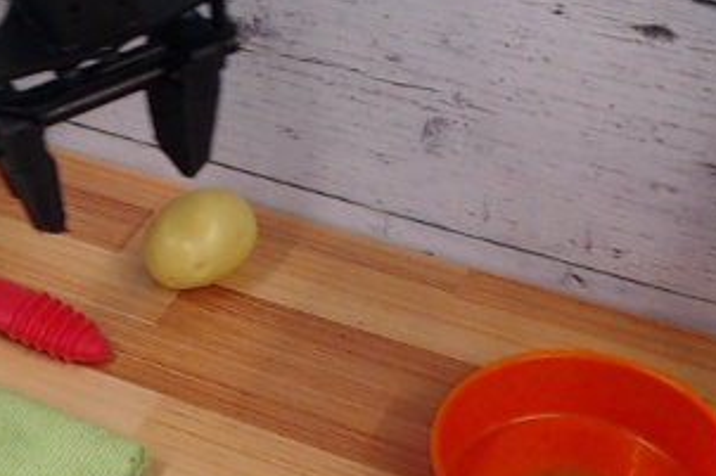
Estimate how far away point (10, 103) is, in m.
0.46
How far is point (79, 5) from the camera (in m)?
0.44
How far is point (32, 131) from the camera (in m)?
0.46
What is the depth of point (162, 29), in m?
0.48
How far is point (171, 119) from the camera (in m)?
0.50
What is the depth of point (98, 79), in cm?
46.9
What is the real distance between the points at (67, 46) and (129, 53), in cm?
3.7
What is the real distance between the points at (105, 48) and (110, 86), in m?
0.02
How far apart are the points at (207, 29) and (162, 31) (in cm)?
1.7
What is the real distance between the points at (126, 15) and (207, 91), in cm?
4.4
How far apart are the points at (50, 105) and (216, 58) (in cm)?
5.7
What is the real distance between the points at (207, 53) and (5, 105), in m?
0.07
